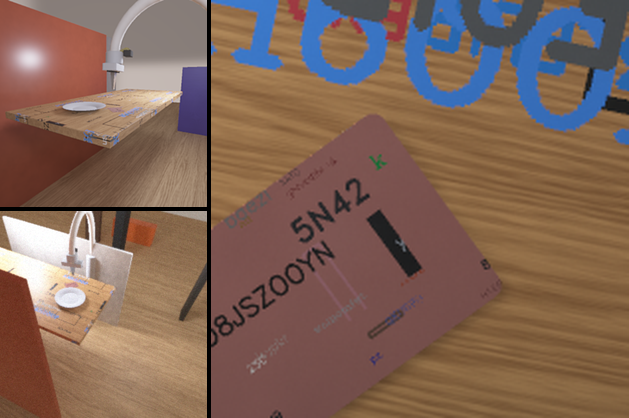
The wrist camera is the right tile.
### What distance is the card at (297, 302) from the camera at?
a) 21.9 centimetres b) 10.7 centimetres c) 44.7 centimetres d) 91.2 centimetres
a) 21.9 centimetres

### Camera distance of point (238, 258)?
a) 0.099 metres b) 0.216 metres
b) 0.216 metres

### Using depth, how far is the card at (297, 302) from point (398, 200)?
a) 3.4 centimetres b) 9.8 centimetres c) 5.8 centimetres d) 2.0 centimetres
a) 3.4 centimetres

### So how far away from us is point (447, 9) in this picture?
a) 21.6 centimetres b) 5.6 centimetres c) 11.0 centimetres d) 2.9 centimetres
a) 21.6 centimetres

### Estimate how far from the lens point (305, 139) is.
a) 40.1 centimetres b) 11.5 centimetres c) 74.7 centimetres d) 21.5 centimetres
d) 21.5 centimetres

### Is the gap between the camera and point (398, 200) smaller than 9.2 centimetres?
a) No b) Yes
a) No

